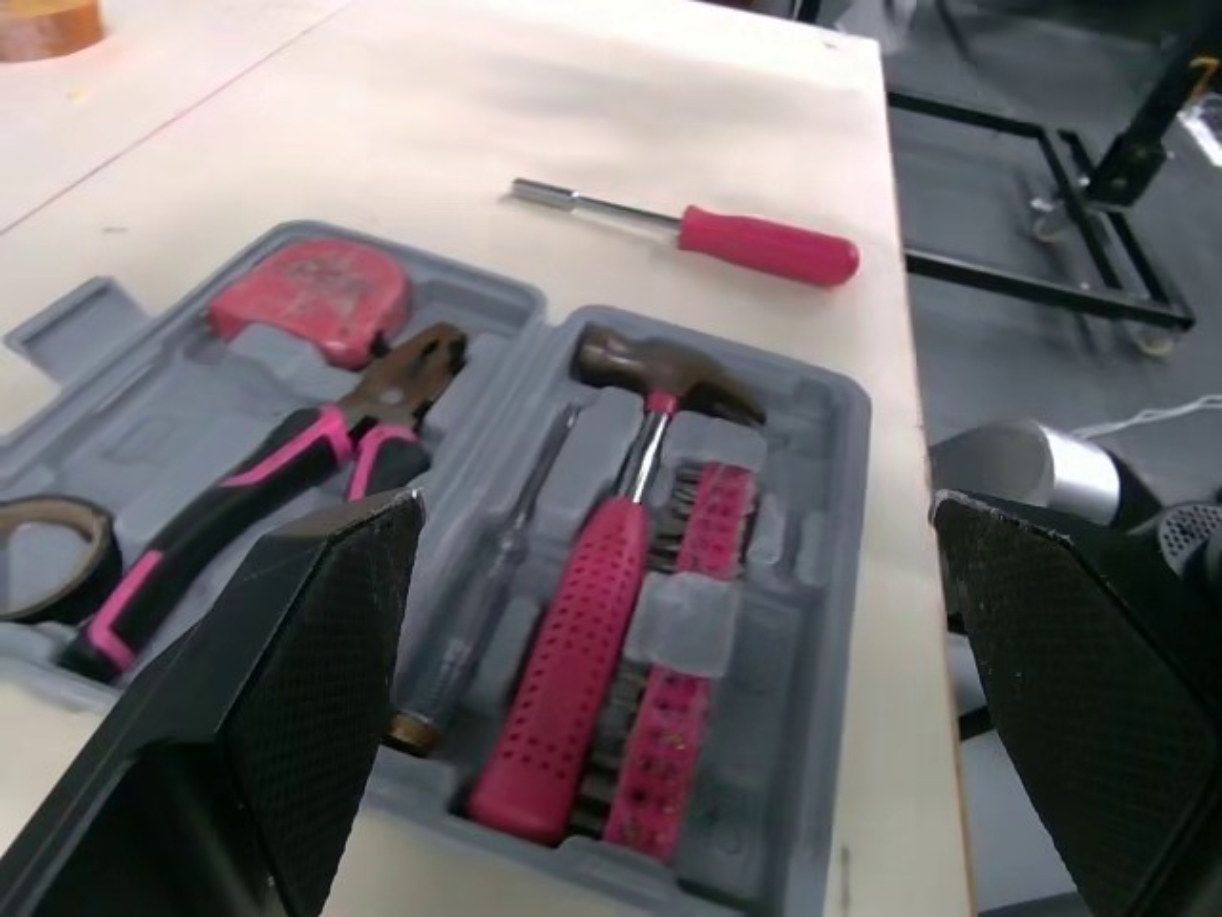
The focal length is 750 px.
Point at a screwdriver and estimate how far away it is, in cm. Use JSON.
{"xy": [766, 247], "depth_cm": 35.6}
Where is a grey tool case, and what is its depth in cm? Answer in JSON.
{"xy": [163, 402], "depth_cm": 24.4}
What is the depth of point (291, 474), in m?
0.225
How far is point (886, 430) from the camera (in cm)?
29.6
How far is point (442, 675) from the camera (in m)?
0.195
